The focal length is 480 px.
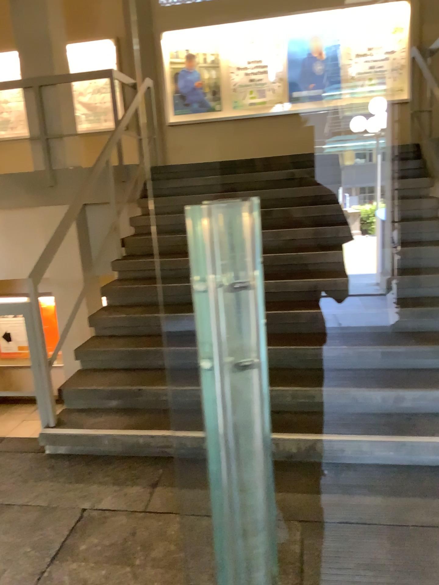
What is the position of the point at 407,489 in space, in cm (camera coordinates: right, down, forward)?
(95, 102, 243)

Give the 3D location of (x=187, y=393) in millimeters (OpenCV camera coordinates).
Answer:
(-193, 666, 3018)

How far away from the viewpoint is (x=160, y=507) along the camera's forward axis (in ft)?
7.90

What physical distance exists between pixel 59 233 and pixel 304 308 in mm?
2013

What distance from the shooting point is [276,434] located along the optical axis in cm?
276

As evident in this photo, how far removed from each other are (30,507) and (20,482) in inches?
10.4

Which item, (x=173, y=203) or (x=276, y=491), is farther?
(x=173, y=203)

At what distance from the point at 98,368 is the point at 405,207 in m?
2.90

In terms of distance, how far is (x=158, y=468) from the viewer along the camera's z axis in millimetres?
2756

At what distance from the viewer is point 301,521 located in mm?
2236

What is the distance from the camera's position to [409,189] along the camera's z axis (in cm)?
446

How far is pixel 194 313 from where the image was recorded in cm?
121

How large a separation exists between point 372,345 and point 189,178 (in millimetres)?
2633

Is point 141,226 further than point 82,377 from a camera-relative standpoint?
Yes

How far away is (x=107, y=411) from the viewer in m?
3.17

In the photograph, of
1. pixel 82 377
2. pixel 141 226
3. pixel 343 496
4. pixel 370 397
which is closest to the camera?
pixel 343 496

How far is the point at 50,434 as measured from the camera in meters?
2.89

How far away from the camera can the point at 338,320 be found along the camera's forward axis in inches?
132

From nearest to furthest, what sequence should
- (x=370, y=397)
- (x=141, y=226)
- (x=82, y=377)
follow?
(x=370, y=397)
(x=82, y=377)
(x=141, y=226)

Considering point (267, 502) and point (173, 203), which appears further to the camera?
point (173, 203)

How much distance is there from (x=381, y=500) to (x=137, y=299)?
2262 mm

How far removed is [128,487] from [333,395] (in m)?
1.29

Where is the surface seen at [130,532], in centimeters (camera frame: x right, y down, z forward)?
(-41, 114, 225)
